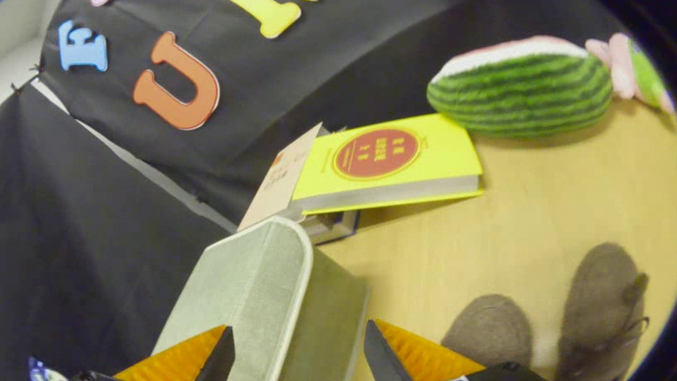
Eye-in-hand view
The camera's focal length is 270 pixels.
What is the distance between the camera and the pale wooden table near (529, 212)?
26.8 centimeters.
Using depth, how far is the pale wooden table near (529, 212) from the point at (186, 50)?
Around 84.8 centimeters, point to point.
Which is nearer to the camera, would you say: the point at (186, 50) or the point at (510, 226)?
The point at (510, 226) is nearer.
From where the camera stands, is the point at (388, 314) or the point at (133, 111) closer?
The point at (388, 314) is nearer.
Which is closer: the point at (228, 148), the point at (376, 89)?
That would be the point at (376, 89).
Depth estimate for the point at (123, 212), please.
I'd estimate 81.0 centimeters.
